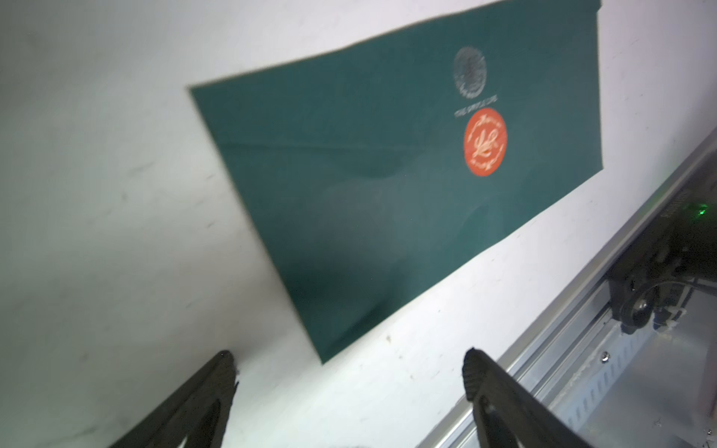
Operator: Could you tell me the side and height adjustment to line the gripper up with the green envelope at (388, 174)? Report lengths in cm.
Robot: right 1.5 centimetres and up 5.6 centimetres
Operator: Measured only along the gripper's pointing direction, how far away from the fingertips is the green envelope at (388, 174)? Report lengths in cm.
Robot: 4.3 centimetres
